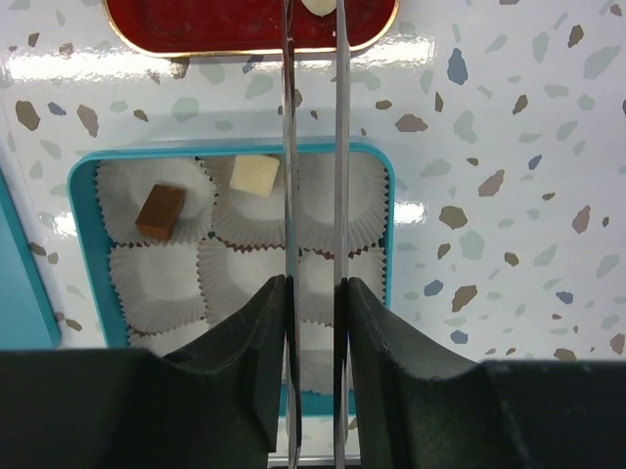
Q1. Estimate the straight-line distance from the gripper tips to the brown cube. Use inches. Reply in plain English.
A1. 5.6 inches, roughly.

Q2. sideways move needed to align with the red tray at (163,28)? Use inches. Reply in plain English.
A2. Roughly 3.8 inches to the left.

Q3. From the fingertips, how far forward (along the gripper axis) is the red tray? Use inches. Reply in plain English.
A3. Roughly 6.6 inches ahead of the tips.

